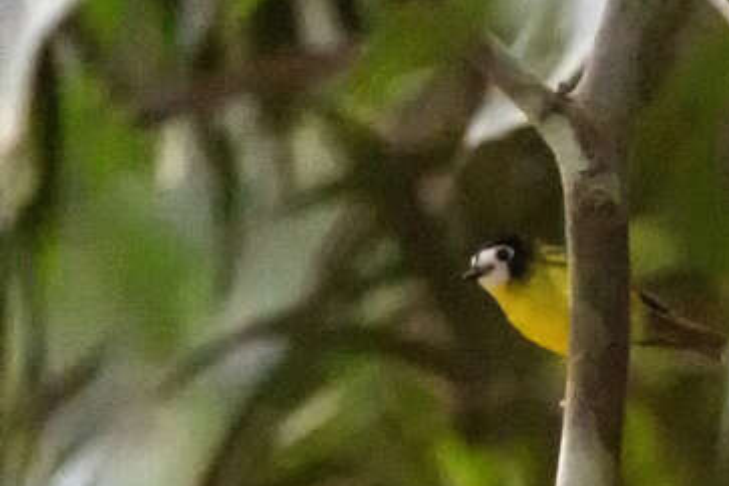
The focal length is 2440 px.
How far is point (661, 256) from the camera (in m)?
1.195
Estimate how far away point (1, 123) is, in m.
0.900
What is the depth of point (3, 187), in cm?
112.6
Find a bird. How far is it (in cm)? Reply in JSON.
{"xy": [549, 300], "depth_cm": 97.1}
